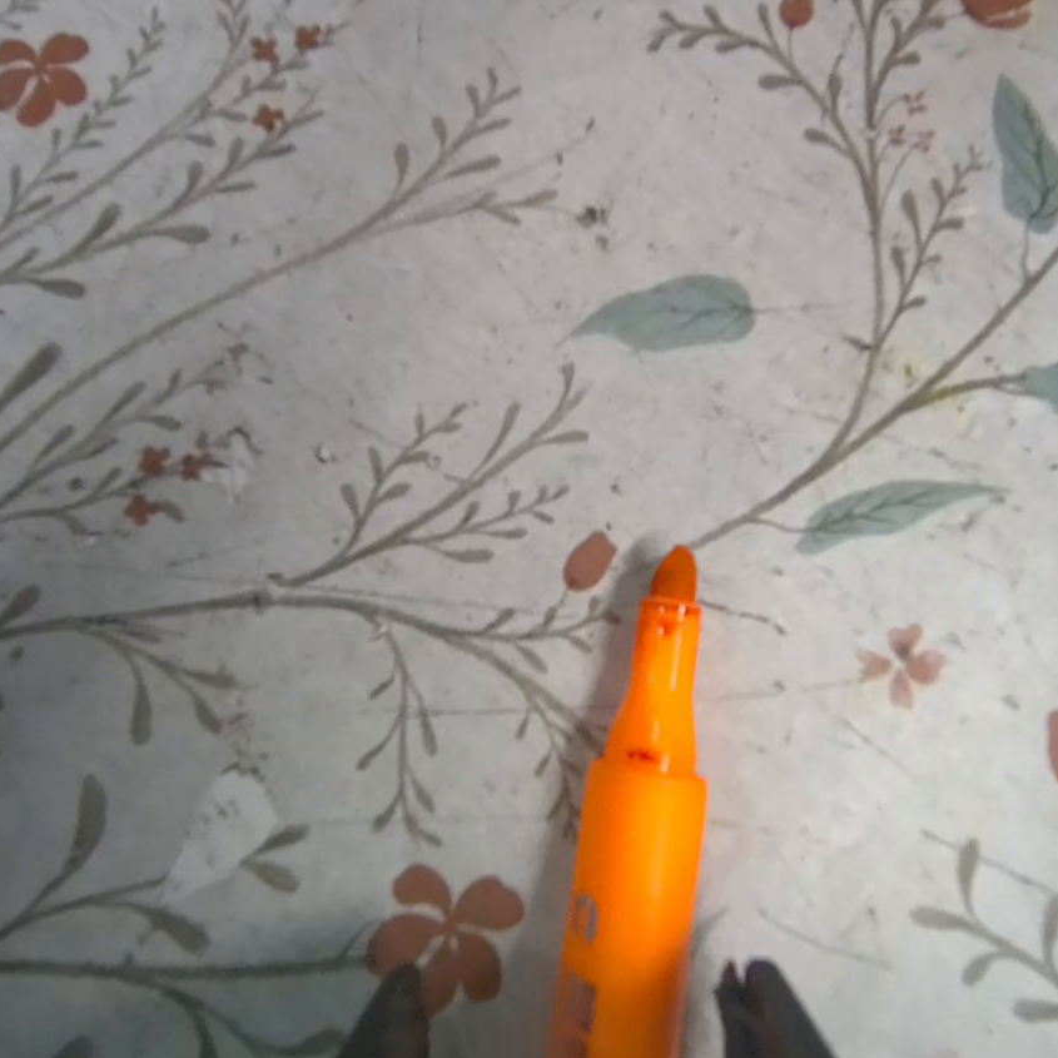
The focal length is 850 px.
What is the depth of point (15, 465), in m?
0.11
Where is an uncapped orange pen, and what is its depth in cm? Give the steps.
Position in the image: (630, 923)
Opposite edges: (569, 910), (692, 925)
Span in pixels = √((692 - 569)² + (925 - 910)²) = 124 px
Physical span ≈ 1.4 cm
Distance from the camera = focal length × physical span / span in pixels = 850 × 1.4 / 124 = 9.6 cm
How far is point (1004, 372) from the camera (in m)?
0.12
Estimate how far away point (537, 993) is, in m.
0.11
